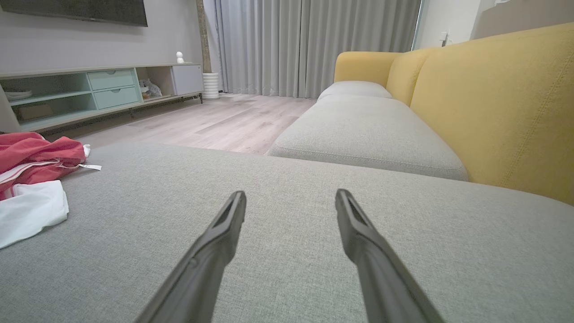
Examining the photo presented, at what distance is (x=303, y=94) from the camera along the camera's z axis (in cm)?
354.4

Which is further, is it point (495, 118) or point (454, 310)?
point (495, 118)

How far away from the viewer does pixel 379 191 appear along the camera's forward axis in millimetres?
341

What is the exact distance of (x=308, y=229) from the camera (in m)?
0.259

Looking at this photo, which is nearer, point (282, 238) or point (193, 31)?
point (282, 238)

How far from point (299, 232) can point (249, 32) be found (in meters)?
3.923

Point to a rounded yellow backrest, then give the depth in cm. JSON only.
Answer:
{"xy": [506, 112], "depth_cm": 49.4}

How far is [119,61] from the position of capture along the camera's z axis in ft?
7.084

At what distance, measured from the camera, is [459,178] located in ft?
1.828

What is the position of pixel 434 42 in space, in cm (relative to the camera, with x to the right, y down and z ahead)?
(137.7, -128.5, 201.0)

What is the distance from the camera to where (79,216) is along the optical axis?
28.1 centimetres

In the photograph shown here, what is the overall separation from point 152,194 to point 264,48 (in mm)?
3707

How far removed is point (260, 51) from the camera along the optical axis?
3438 mm

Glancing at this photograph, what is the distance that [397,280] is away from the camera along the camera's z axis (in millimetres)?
66

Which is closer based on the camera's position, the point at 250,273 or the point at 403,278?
the point at 403,278

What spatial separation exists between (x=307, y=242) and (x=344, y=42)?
3.582 m

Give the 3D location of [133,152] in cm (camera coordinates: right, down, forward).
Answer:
(-34.4, -6.1, 48.9)

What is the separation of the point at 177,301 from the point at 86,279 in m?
0.228
